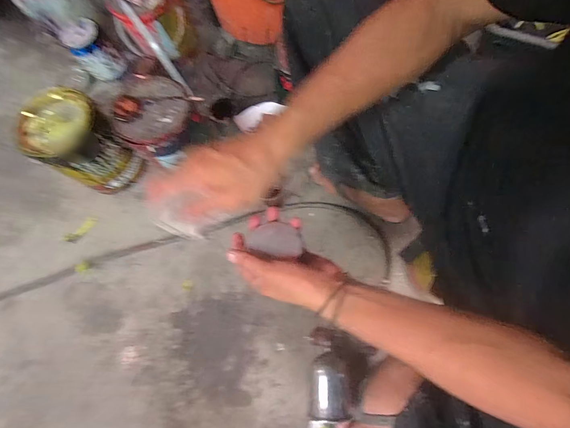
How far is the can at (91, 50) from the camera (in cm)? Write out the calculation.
Endpoints: (70, 23), (116, 80)
Physical size ≈ 20.5 cm
Size in pixels = √((116 − 70)² + (80 − 23)²) = 73 px
Focal length ≈ 310 px
Depth = focal length × physical size / size in pixels = 310 × 20.5 / 73 = 87.1 cm
